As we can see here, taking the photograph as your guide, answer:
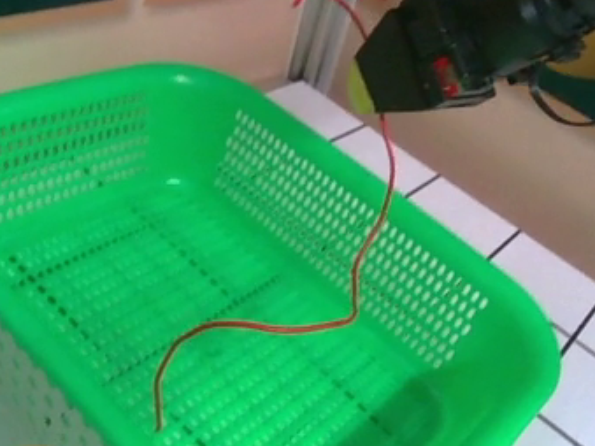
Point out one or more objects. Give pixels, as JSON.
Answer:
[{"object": "basket", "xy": [499, 385]}, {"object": "hanging red cable", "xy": [376, 227]}]

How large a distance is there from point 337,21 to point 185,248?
374 mm

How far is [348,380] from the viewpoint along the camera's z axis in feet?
1.552

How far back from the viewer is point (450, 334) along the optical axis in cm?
47.1

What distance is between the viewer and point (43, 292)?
47.6 centimetres

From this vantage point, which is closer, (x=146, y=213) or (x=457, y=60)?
(x=457, y=60)

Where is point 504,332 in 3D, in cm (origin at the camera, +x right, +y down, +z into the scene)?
(13.3, 7.1, 43.7)

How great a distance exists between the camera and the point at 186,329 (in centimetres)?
47.6

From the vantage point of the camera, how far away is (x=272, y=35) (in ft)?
2.503

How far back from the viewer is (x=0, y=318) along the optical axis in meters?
0.336

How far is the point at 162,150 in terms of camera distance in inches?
22.32

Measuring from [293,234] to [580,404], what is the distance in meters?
0.255

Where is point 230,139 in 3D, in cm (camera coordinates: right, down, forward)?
(-5.2, -6.6, 55.9)

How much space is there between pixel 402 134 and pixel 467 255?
360 mm

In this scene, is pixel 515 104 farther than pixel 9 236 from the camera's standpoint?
Yes

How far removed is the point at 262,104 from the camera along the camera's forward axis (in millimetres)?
536

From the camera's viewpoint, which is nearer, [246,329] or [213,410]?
[213,410]

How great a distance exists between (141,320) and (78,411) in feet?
0.527
